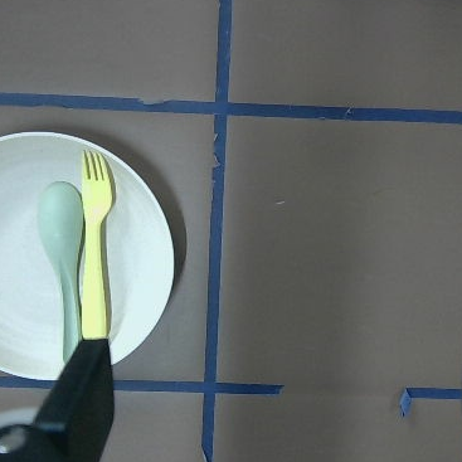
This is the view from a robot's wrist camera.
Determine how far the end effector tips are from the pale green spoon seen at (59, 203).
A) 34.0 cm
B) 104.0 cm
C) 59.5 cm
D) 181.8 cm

A)

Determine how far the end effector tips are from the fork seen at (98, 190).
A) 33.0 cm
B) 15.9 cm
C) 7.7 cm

A)

